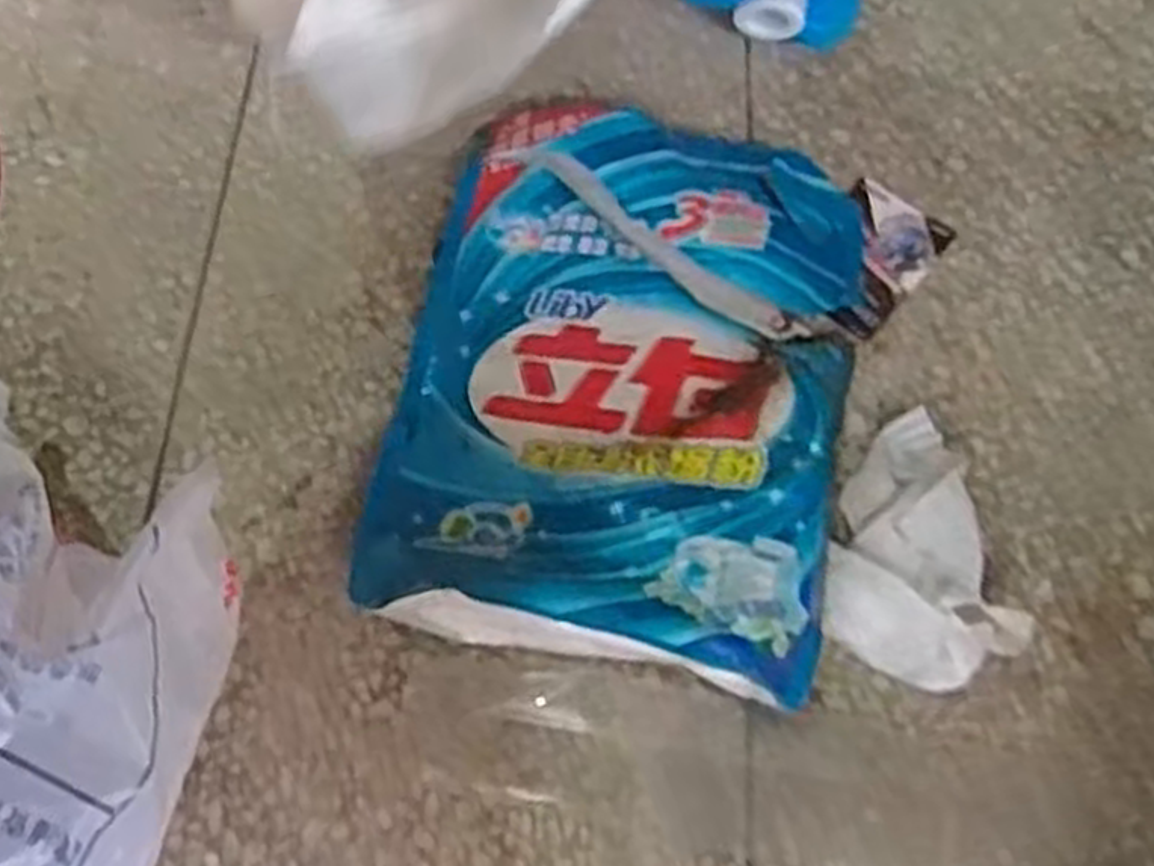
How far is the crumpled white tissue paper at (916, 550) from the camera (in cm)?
54.4
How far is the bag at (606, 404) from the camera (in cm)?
58.2
